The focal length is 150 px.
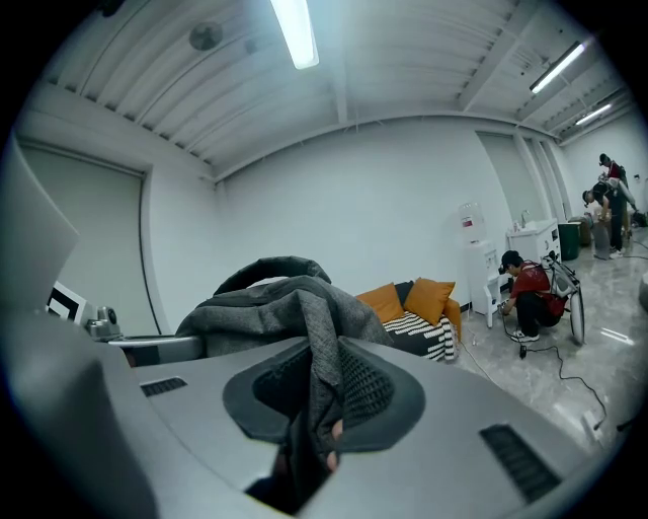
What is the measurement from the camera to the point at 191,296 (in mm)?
1521

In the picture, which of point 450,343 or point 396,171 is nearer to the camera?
point 450,343

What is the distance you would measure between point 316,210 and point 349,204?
0.48 metres

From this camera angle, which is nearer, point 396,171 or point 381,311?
point 381,311

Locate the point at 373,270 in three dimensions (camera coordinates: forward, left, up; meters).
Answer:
(2.032, -0.648, -0.134)

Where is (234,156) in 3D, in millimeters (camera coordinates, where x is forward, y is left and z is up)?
(2068, 1527, 1741)

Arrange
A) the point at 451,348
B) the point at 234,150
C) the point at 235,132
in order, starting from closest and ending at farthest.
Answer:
1. the point at 451,348
2. the point at 235,132
3. the point at 234,150

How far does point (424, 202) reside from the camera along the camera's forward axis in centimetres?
190.5

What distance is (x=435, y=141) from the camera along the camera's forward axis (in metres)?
1.83

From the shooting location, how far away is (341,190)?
207.5 centimetres

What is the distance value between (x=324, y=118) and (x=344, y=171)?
914mm

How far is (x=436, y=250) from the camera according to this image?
1.90 meters

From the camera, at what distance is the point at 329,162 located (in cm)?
209.0

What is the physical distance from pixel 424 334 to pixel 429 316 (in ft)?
0.65

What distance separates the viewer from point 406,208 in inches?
76.72

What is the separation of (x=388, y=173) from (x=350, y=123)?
37.91 inches

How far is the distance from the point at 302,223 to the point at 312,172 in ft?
2.63

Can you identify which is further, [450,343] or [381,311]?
[381,311]

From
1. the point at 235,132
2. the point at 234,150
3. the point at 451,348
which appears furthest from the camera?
the point at 234,150

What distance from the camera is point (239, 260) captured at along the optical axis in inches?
90.56

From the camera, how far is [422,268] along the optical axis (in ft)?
6.33

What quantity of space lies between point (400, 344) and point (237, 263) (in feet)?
8.15

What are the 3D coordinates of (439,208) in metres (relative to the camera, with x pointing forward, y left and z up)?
(1.870, -1.665, 0.757)
